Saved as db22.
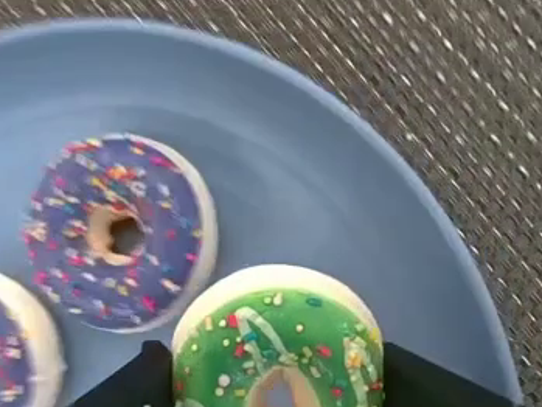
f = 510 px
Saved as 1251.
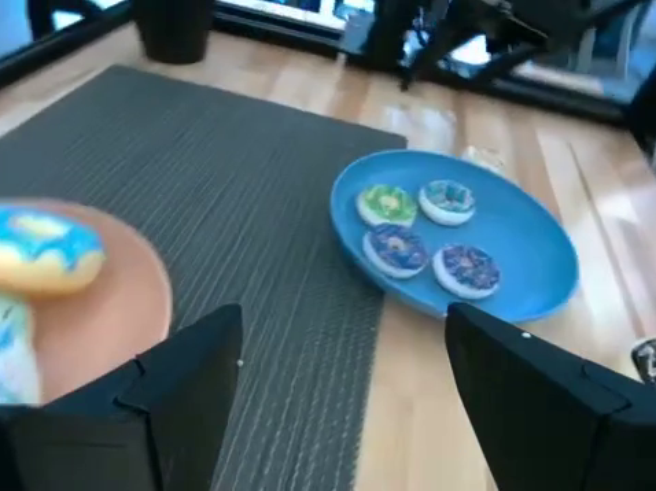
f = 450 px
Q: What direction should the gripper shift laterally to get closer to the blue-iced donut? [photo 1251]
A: left
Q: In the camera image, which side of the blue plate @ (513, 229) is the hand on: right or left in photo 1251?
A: left
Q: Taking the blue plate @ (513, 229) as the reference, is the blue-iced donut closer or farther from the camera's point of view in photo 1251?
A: closer
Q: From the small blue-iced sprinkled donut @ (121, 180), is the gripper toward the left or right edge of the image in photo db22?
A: right
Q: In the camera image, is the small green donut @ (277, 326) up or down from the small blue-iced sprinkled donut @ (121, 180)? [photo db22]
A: down
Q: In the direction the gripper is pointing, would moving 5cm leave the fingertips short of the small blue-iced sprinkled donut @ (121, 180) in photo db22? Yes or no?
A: No
